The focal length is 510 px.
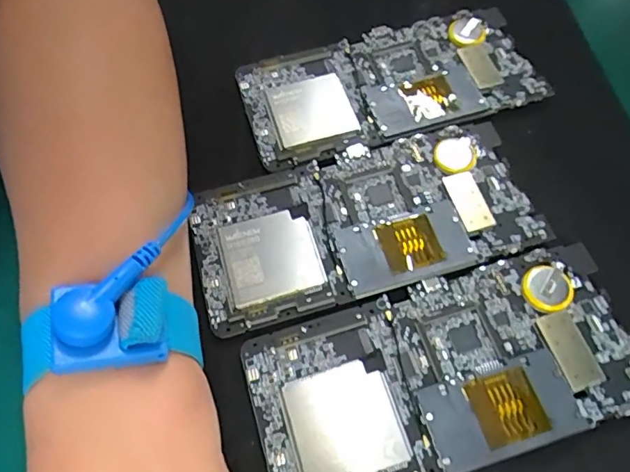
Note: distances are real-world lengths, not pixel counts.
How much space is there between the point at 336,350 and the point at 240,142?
11.5 cm

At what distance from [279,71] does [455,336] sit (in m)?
0.16

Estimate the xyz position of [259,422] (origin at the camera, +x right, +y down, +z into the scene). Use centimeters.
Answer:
(-2.2, 7.3, 19.9)

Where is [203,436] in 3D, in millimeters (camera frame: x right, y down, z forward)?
(-36, 64, 163)

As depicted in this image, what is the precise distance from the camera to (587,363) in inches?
7.84

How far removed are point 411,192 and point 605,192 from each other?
0.12m

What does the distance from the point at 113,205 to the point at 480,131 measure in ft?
0.58

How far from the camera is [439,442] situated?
18.9 centimetres

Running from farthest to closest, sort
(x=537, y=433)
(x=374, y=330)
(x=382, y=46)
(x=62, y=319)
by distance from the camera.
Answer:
1. (x=382, y=46)
2. (x=374, y=330)
3. (x=537, y=433)
4. (x=62, y=319)

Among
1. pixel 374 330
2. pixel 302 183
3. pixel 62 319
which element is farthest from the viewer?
pixel 302 183

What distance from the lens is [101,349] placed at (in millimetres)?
147

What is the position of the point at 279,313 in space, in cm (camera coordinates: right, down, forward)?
(-1.5, 3.3, 21.6)

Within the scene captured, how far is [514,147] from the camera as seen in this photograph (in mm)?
272

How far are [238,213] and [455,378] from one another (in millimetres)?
119

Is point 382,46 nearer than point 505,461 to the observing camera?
No

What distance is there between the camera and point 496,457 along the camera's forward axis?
189 millimetres

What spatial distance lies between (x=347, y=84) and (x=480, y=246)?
11.0cm

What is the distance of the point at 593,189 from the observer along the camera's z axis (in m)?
0.27

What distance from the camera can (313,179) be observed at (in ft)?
0.80

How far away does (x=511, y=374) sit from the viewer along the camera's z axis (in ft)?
0.65

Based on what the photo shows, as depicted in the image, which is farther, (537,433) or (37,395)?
(537,433)

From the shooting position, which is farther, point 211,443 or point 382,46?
point 382,46

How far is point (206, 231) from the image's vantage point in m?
0.23
